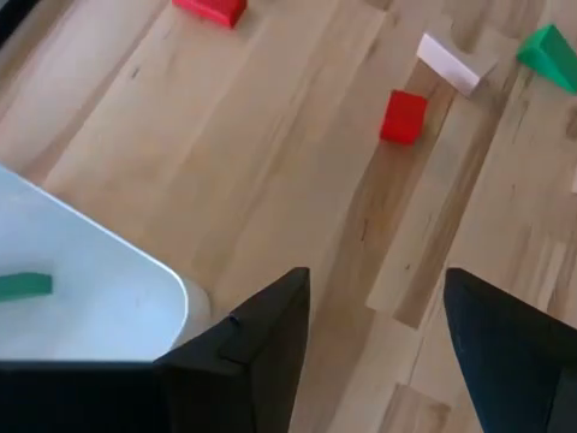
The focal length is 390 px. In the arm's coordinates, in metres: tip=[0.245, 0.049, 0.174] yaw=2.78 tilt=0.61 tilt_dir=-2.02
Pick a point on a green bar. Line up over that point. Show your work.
Green bar: at (5, 288)
Where the gripper would land: (346, 310)
Offset right in the image ≈ -0.232 m
Offset up in the image ≈ 0.013 m
Image right, in the arm's axes = (cos(yaw), sin(yaw)) = (cos(2.78), sin(2.78)) = (-0.935, 0.354)
Image up, in the arm's axes = (-sin(yaw), cos(yaw)) = (-0.354, -0.935)
Move = offset right × image right + offset up × image up = -0.232 × (-0.935, 0.354) + 0.013 × (-0.354, -0.935) = (0.212, -0.094) m
Target = tip + move = (0.245, 0.049) + (0.212, -0.094) = (0.457, -0.045) m
Distance to move = √(0.212² + (-0.094)²) = 0.232 m
Lined up before the move (within 0.02 m)? 0.232 ≥ 0.02, so no
